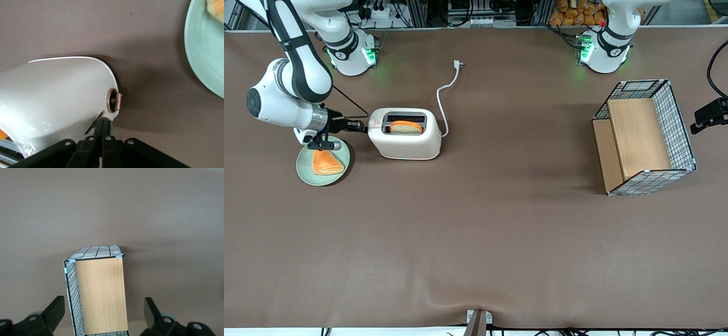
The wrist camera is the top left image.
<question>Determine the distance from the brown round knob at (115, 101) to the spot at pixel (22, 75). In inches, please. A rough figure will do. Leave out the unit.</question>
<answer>5</answer>
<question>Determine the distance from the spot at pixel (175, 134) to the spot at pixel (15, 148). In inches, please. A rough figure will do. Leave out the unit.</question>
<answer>10</answer>
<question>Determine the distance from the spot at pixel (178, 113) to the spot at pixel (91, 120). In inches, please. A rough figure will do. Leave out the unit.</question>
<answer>6</answer>
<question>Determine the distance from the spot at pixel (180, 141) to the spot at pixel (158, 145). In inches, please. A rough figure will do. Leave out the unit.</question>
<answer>2</answer>
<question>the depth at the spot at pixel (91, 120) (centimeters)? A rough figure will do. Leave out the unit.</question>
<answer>17</answer>
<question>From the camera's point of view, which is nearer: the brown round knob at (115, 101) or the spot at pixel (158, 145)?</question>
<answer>brown round knob at (115, 101)</answer>
